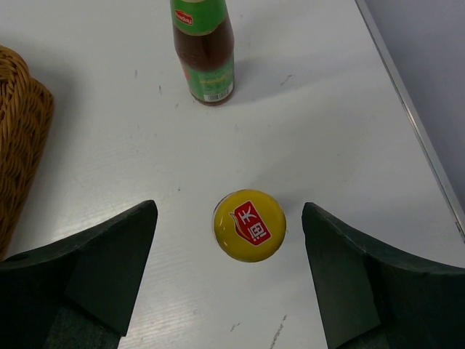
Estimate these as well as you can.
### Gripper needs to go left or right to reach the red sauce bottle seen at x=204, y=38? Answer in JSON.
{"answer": "left"}

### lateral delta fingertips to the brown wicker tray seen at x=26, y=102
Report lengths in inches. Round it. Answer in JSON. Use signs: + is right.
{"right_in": -8}

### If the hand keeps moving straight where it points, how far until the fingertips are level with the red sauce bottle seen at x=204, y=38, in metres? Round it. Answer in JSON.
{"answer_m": 0.14}

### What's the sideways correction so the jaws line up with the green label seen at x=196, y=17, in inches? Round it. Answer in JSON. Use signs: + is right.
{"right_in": -1}

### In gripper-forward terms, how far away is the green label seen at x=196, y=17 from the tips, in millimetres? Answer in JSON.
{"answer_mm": 128}

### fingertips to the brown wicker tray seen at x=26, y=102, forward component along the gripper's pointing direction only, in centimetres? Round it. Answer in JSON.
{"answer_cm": 16}

